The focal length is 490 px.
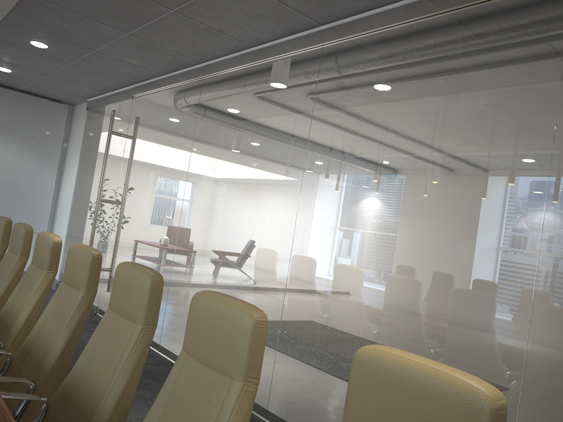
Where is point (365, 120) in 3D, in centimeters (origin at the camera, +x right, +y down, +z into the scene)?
(65, -70, 377)

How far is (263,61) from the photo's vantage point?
193 inches

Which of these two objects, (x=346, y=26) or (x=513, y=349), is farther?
(x=346, y=26)

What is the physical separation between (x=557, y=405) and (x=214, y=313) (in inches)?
75.1

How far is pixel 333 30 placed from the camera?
415 centimetres

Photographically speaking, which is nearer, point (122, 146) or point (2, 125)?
point (122, 146)

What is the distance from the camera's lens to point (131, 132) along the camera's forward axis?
7175 mm

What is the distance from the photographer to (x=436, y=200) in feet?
10.5

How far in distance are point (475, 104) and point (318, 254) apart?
5.32 ft

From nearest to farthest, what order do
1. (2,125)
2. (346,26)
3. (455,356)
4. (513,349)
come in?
1. (513,349)
2. (455,356)
3. (346,26)
4. (2,125)

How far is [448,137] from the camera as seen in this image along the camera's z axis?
10.5ft

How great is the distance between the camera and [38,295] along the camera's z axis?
3.43 m

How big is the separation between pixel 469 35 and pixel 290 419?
314cm

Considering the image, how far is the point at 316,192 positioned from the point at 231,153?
1.39 m

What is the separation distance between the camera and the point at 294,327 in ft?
13.2

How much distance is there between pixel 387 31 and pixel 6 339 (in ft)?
11.6

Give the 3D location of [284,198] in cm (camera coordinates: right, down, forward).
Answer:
(3, -12, 436)

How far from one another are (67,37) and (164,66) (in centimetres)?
114

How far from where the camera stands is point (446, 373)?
1.20 m

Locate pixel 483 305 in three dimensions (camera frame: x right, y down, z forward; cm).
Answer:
(119, 56, 287)

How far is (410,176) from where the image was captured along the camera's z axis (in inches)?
133

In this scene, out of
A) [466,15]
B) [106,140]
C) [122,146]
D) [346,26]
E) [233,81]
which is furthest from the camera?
[106,140]
